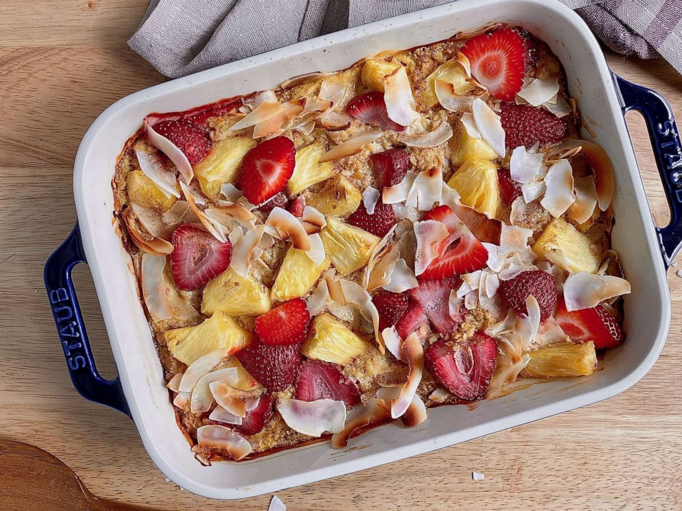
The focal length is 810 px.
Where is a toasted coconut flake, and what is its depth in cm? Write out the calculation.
Pixel: (413, 375)
Opposite edges: (400, 417), (416, 332)
Size in the image = sqrt((416 - 400)**2 + (417 - 332)**2) = 86 px
Physical size ~ 5.2 cm
Distance = focal length * physical size / size in the image = 810 * 5.2 / 86 = 49.0 cm
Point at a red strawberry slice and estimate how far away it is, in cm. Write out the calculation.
Pixel: (464, 364)
Opposite edges: (429, 367), (495, 363)
Size in the image = sqrt((495 - 429)**2 + (367 - 363)**2) = 66 px
Physical size ~ 4.0 cm
Distance = focal length * physical size / size in the image = 810 * 4.0 / 66 = 49.1 cm
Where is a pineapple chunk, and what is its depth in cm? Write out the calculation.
Pixel: (206, 337)
Opposite edges: (168, 346), (249, 332)
Size in the image = sqrt((249 - 168)**2 + (346 - 332)**2) = 82 px
Physical size ~ 5.0 cm
Distance = focal length * physical size / size in the image = 810 * 5.0 / 82 = 49.4 cm
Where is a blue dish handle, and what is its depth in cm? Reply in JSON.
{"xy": [665, 164], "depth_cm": 46.3}
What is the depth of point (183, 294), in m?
0.499
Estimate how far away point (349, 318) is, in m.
0.502
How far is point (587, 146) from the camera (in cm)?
48.8
